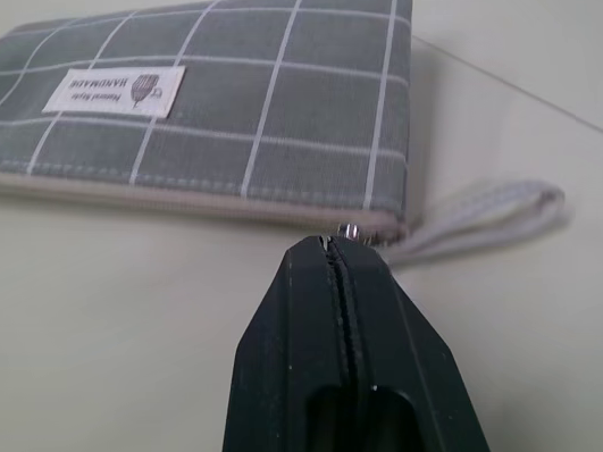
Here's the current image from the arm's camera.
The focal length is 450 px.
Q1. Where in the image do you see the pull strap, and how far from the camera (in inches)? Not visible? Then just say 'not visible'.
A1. (491, 211), 5.5 inches

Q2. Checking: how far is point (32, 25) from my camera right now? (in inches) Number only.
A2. 8.6

